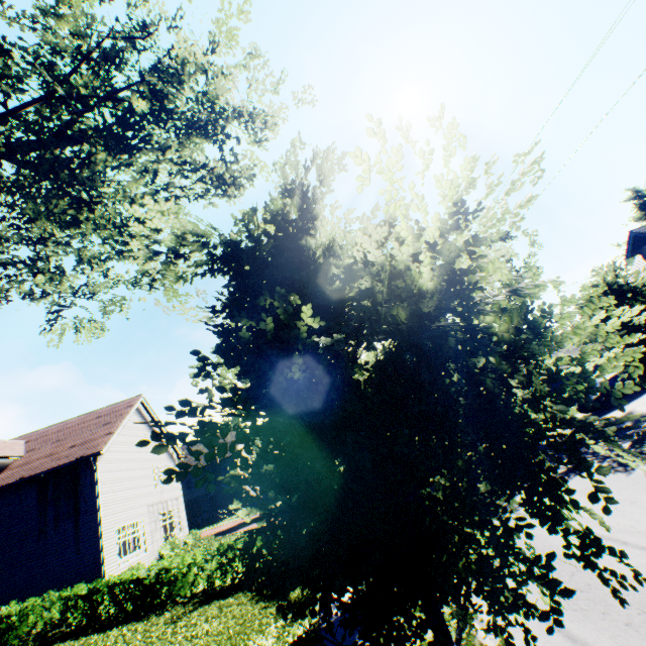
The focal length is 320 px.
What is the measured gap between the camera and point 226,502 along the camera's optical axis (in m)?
42.0

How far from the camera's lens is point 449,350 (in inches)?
102

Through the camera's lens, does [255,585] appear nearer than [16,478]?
Yes

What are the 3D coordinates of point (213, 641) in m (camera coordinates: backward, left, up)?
(-8.97, 3.04, -8.84)

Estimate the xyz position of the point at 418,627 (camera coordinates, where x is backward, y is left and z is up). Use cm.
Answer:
(-267, -79, -252)

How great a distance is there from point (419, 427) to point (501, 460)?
573mm

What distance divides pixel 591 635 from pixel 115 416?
2577cm

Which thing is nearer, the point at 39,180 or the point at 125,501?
the point at 39,180

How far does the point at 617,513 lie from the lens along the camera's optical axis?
8266mm

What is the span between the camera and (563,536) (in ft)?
5.80

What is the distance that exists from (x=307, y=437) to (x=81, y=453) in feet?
73.4

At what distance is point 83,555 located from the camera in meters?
16.9

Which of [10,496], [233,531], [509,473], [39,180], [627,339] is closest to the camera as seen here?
[627,339]

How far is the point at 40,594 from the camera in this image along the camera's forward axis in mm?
16375

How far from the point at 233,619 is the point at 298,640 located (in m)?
10.8

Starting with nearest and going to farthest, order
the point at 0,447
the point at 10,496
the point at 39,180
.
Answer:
the point at 39,180 < the point at 10,496 < the point at 0,447

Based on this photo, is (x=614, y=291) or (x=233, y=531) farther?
(x=233, y=531)

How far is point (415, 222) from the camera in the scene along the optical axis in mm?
2031

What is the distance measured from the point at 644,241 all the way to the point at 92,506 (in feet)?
140

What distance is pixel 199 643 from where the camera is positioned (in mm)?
9109

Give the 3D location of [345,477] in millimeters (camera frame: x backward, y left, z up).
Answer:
(-2475, -174, -1187)

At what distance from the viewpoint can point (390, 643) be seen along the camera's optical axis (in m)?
2.44

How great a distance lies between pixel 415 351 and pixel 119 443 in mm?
24608
